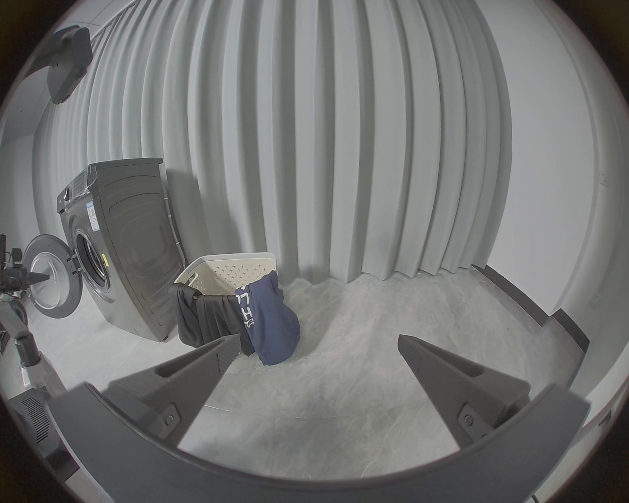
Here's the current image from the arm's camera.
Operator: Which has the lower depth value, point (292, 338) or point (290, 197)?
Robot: Point (292, 338).
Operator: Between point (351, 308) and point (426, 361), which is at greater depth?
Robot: Point (351, 308).
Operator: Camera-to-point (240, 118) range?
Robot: 65.1 centimetres.
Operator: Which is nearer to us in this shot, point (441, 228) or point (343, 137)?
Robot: Point (343, 137).
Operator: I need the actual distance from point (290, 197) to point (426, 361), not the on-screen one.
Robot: 90.7 centimetres.
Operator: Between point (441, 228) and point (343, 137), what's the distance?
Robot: 81.0 centimetres.
